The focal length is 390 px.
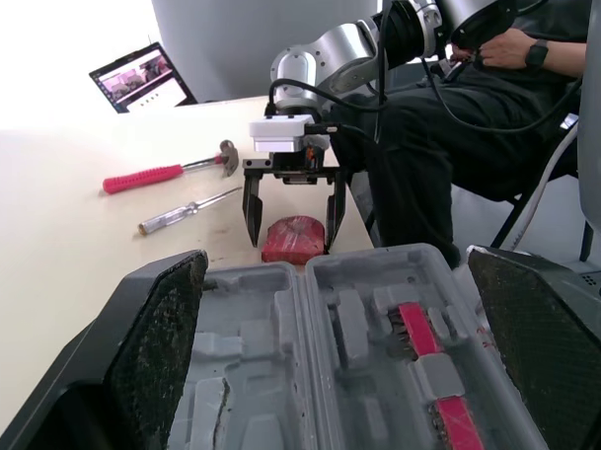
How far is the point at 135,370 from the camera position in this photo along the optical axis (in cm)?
6.2

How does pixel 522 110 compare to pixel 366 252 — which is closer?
pixel 366 252

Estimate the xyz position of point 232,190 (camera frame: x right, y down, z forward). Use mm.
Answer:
(-80, -40, 460)

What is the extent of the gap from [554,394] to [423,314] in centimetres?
21.3

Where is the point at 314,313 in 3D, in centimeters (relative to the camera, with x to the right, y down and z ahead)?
(1.0, 6.5, 28.7)

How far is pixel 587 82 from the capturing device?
259 mm

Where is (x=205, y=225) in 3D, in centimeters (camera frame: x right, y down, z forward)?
(-10.0, 0.1, 41.2)

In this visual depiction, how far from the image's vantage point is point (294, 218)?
391mm

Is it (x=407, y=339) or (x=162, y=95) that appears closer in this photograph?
(x=407, y=339)

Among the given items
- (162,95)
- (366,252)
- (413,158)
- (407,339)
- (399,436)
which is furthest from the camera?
(162,95)

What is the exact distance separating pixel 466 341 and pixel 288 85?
265 mm

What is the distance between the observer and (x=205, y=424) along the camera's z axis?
0.785 feet

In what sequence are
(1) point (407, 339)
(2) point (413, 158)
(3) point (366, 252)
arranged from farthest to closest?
(2) point (413, 158) → (3) point (366, 252) → (1) point (407, 339)

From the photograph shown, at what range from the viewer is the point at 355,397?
245 mm

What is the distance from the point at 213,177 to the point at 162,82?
69.2 centimetres

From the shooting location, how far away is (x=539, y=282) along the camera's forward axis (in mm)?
73

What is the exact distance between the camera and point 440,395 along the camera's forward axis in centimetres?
22.7

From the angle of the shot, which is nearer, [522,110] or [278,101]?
[278,101]

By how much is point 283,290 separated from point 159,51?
38.79 inches

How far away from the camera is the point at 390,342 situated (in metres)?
0.27

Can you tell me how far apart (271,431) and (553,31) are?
1102 mm

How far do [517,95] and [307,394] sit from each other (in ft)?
3.03

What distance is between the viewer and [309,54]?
380 millimetres
